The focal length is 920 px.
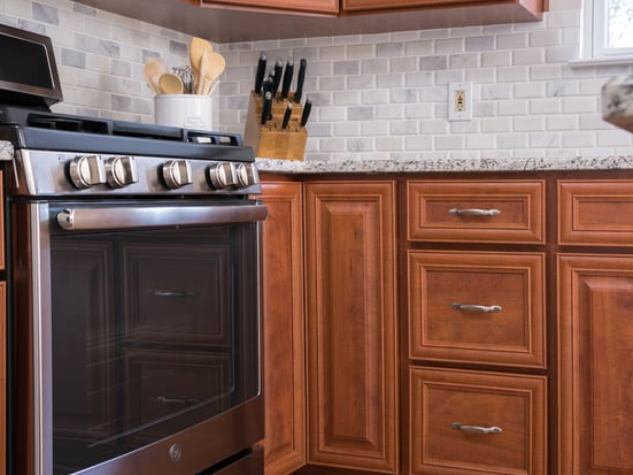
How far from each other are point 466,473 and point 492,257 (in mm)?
553

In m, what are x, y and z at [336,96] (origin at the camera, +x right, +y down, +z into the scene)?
(0.07, -0.47, 3.06)

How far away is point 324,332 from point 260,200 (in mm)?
443

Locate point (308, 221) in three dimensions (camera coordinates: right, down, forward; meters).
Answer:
(-0.02, -0.04, 2.44)

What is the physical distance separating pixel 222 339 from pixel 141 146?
50 centimetres

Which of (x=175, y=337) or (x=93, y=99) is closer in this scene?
(x=175, y=337)

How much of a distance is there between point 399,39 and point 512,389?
1260 millimetres

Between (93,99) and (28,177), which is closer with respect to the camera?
(28,177)

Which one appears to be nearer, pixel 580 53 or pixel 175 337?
pixel 175 337

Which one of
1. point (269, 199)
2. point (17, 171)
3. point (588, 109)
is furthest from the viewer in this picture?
point (588, 109)

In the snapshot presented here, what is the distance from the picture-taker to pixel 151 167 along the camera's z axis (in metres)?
1.77

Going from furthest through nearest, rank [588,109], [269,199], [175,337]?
[588,109] → [269,199] → [175,337]

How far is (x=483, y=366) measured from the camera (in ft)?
7.47

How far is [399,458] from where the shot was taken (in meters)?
2.40

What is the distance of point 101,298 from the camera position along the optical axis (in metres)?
1.64

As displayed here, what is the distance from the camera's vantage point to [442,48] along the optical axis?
291 cm

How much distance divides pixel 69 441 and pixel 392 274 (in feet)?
3.45

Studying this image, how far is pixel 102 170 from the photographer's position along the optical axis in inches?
63.1

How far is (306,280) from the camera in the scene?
96.7 inches

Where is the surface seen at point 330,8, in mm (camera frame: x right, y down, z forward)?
(41, -671, 2714)

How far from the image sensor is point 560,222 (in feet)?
7.12

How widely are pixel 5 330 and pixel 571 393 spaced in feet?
4.40

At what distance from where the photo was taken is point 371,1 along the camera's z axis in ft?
8.82
